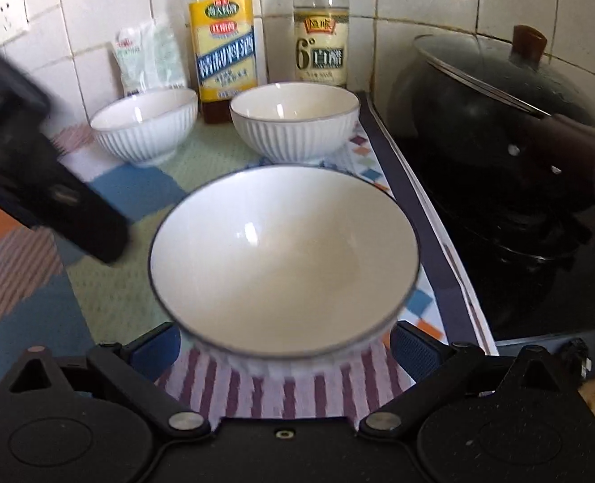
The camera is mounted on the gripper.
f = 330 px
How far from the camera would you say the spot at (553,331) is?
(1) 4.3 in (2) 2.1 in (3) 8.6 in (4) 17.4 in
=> (3) 8.6 in
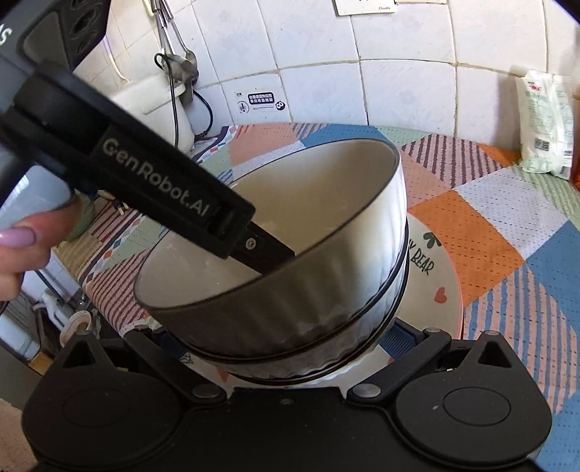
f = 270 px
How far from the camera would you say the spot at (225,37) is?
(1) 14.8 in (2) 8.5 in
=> (1) 14.8 in
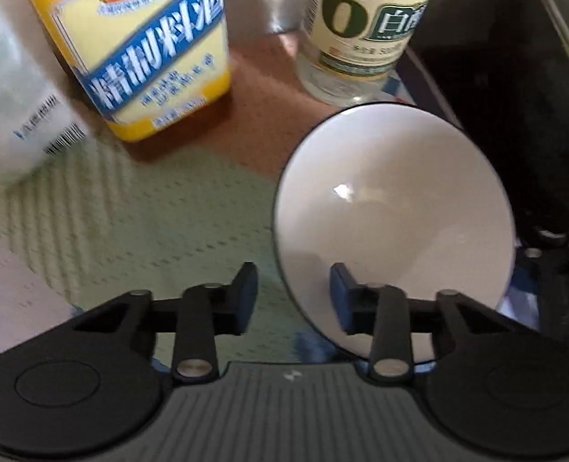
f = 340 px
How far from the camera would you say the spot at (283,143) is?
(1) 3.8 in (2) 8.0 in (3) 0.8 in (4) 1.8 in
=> (2) 8.0 in
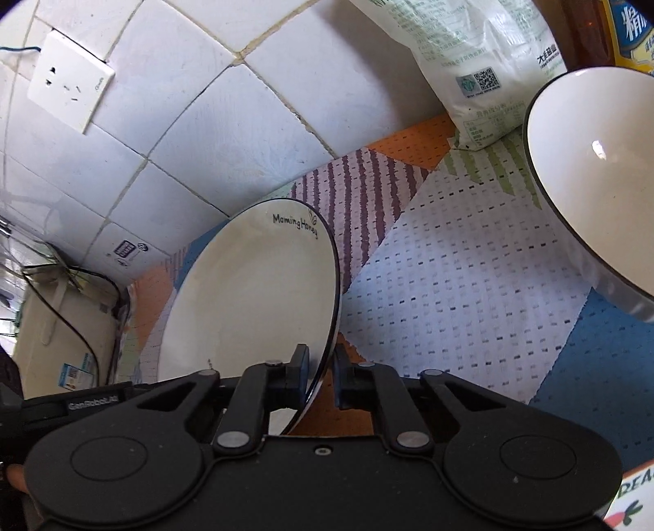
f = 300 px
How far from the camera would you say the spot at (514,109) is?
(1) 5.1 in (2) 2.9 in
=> (1) 5.1 in
